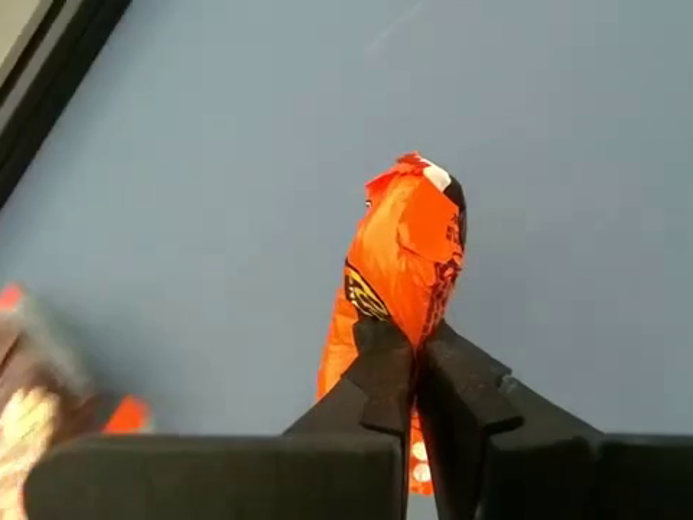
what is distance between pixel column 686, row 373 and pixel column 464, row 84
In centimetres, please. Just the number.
12.3
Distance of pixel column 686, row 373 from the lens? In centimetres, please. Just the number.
14.2
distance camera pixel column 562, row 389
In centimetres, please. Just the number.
15.1
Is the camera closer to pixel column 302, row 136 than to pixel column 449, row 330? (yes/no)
no
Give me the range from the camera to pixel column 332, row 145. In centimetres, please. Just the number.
18.1
